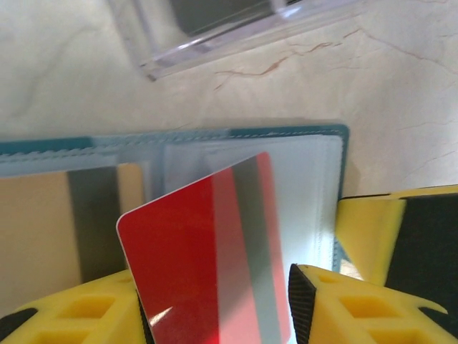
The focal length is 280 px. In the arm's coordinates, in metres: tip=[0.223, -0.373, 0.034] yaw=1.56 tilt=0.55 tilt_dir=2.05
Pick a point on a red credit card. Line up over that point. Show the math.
Red credit card: pixel (186, 265)
Going straight down, the gripper lands at: (227, 279)
Gap right in the picture ≈ -0.016 m
Gap up in the picture ≈ 0.012 m
Picture right, in the arm's axes = (cos(yaw), sin(yaw)) = (cos(1.56), sin(1.56)) = (0.011, 1.000)
Picture up, in the arm's axes = (-sin(yaw), cos(yaw)) = (-1.000, 0.011)
Move = gap right × picture right + gap up × picture up = -0.016 × (0.011, 1.000) + 0.012 × (-1.000, 0.011) = (-0.012, -0.016) m
Goal = tip + move = (0.223, -0.373) + (-0.012, -0.016) = (0.211, -0.389) m
Distance to move = √((-0.012)² + (-0.016)²) = 0.02000 m
Already lined up (within 0.02 m)? 0.02000 ≥ 0.02, so no
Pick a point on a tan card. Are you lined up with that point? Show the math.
Tan card: pixel (36, 229)
Going straight down, the gripper lands at: (227, 279)
Gap right in the picture ≈ -0.051 m
Gap up in the picture ≈ 0.023 m
Picture right, in the arm's axes = (cos(yaw), sin(yaw)) = (cos(1.56), sin(1.56)) = (0.011, 1.000)
Picture up, in the arm's axes = (-sin(yaw), cos(yaw)) = (-1.000, 0.011)
Move = gap right × picture right + gap up × picture up = -0.051 × (0.011, 1.000) + 0.023 × (-1.000, 0.011) = (-0.024, -0.051) m
Goal = tip + move = (0.223, -0.373) + (-0.024, -0.051) = (0.199, -0.424) m
Distance to move = √((-0.024)² + (-0.051)²) = 0.056 m
Lined up (within 0.02 m)? 0.056 ≥ 0.02, so no
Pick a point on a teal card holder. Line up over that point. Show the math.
Teal card holder: pixel (286, 134)
Going straight down, the gripper lands at: (227, 279)
Gap right in the picture ≈ 0.034 m
Gap up in the picture ≈ 0.045 m
Picture right, in the arm's axes = (cos(yaw), sin(yaw)) = (cos(1.56), sin(1.56)) = (0.011, 1.000)
Picture up, in the arm's axes = (-sin(yaw), cos(yaw)) = (-1.000, 0.011)
Move = gap right × picture right + gap up × picture up = 0.034 × (0.011, 1.000) + 0.045 × (-1.000, 0.011) = (-0.045, 0.034) m
Goal = tip + move = (0.223, -0.373) + (-0.045, 0.034) = (0.178, -0.339) m
Distance to move = √((-0.045)² + 0.034²) = 0.056 m
Already lined up (within 0.02 m)? 0.056 ≥ 0.02, so no
